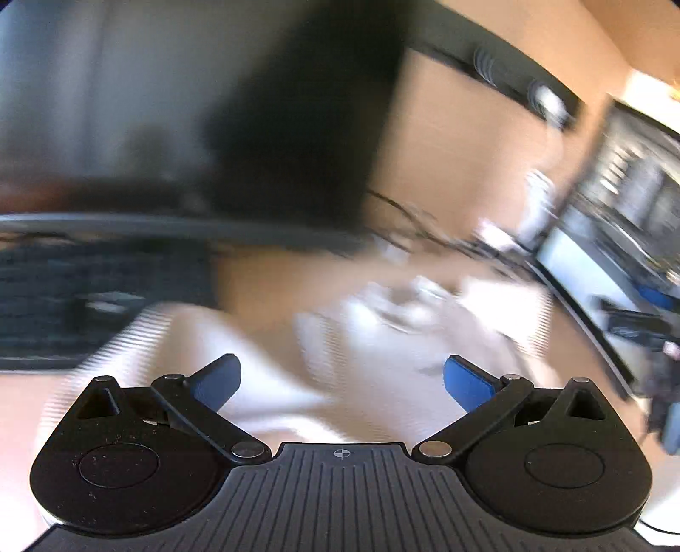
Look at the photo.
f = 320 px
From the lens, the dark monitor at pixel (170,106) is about 18.0 centimeters away.
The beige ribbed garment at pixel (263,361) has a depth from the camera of 27.8 centimeters.
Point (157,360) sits 22.0 centimeters from the camera.
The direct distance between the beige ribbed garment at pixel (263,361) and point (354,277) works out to 18.1 centimeters.
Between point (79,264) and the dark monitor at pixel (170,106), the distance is 16.9 centimeters.
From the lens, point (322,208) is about 25.7 centimeters away.
